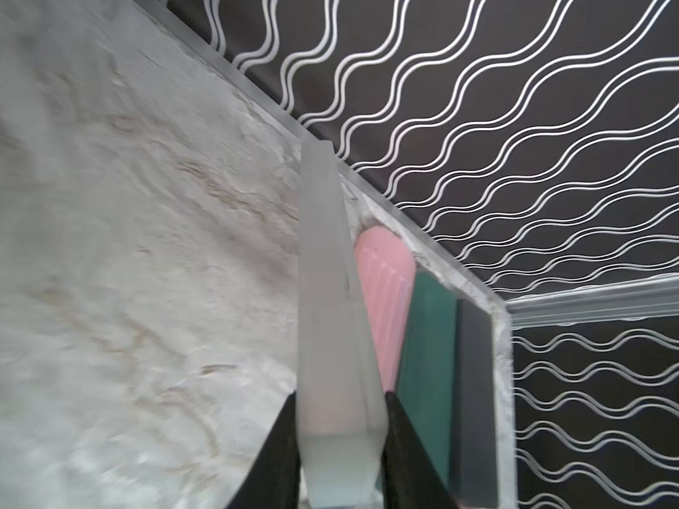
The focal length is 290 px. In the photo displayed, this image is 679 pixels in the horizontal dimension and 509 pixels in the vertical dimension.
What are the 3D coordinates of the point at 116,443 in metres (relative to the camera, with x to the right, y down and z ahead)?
(-0.122, 0.097, 0.159)

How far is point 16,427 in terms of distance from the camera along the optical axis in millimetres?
140

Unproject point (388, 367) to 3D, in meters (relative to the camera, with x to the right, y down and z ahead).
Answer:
(0.046, 0.099, 0.270)

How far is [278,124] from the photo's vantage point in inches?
11.00

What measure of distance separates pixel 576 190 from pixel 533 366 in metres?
0.265

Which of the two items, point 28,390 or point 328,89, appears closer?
point 28,390

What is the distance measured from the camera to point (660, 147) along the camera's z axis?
26.0cm

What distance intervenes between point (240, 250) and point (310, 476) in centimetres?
17.3

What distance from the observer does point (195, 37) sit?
0.836 feet

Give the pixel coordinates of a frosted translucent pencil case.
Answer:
(326, 286)

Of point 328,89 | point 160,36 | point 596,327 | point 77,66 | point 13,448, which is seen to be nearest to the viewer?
point 13,448

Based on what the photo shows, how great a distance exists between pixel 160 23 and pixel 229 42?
0.057m

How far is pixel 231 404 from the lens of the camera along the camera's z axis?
0.196m

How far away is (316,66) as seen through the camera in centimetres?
27.6

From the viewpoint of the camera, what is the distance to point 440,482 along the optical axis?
6.4 centimetres

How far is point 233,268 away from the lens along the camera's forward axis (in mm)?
218

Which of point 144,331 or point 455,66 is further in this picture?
point 455,66

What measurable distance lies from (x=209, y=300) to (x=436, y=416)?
0.235 metres
